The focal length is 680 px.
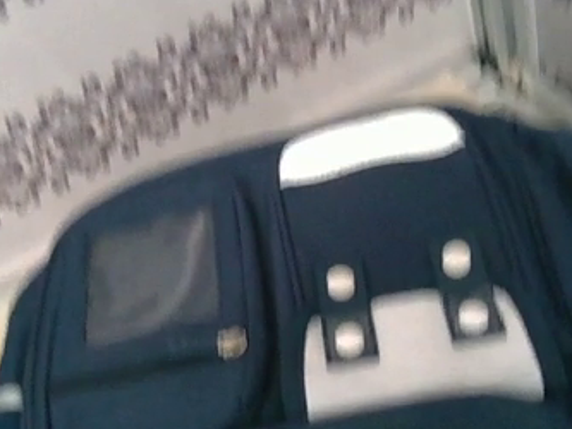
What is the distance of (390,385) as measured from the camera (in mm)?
301

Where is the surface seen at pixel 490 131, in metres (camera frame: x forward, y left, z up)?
(0.384, -0.116, 0.047)

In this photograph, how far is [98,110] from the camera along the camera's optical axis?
497 millimetres

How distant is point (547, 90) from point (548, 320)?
0.858 ft

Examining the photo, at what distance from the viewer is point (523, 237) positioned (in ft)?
1.11

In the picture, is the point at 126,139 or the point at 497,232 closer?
the point at 497,232

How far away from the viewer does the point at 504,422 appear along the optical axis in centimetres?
26.9

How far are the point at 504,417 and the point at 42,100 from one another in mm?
372

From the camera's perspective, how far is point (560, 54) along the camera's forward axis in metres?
0.51

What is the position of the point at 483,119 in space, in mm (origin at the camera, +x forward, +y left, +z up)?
(393, -115, 55)

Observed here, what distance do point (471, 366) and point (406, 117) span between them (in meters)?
0.16

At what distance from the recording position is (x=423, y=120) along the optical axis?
1.308ft

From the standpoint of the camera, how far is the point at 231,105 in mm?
529

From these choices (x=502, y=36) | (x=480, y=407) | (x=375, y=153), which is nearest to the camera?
(x=480, y=407)

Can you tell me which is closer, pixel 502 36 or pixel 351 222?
pixel 351 222

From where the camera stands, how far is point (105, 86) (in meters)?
0.49

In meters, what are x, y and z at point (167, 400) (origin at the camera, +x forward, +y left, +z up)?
(0.320, 0.056, -0.089)

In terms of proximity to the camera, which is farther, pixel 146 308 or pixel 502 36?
pixel 502 36

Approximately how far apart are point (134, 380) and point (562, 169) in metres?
0.25

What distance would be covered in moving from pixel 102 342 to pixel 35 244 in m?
0.21

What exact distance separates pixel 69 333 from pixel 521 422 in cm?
23.9

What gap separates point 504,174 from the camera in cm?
36.3

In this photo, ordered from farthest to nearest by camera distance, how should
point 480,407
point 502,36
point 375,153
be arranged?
point 502,36
point 375,153
point 480,407
